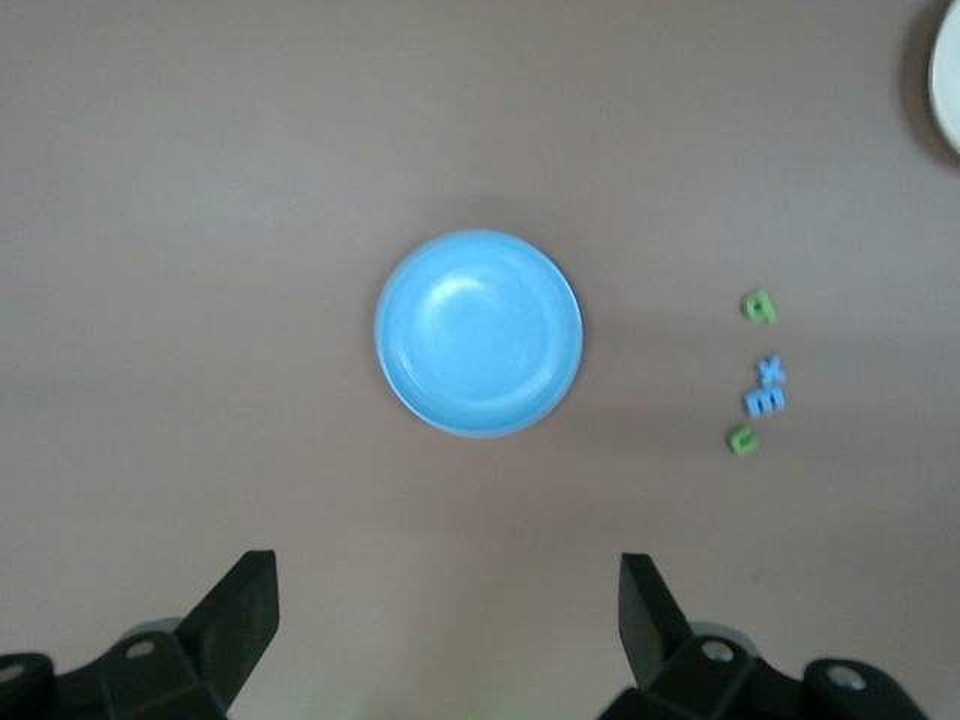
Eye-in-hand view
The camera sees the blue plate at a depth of 58.5 centimeters.
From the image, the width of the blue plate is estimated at 19.9 centimeters.
